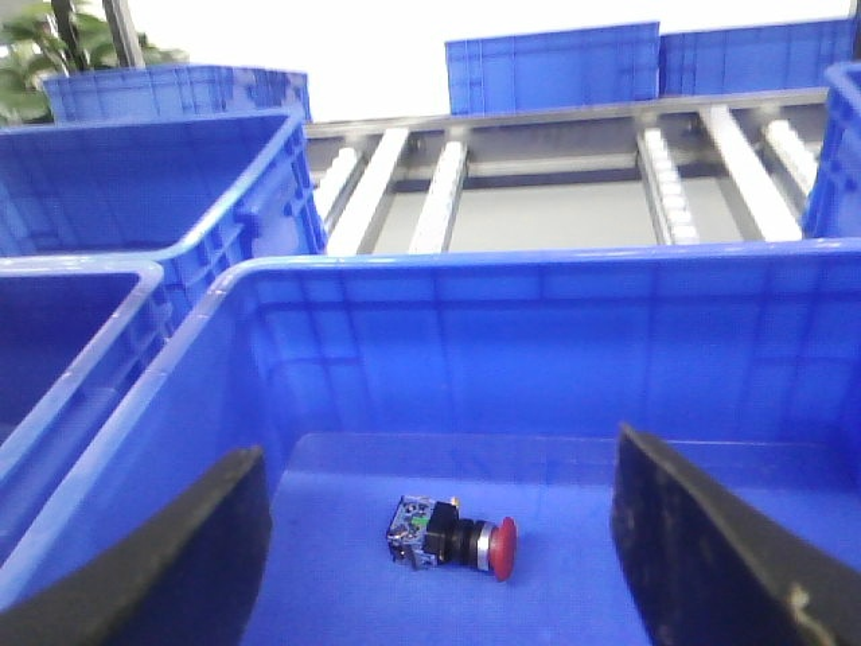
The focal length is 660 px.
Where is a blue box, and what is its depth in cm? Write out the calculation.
Location: (608, 63)
Edge pixels: (449, 80), (657, 60)
Apparent size = √((657 − 449)² + (80 − 60)²) = 209 px
Physical size ≈ 42.0 cm
Distance = focal length × physical size / apparent size = 660 × 42.0 / 209 = 132.6 cm
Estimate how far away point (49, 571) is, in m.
0.280
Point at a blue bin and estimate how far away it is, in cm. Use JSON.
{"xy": [479, 380], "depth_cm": 48.1}
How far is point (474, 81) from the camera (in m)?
1.415
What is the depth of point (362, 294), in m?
0.452
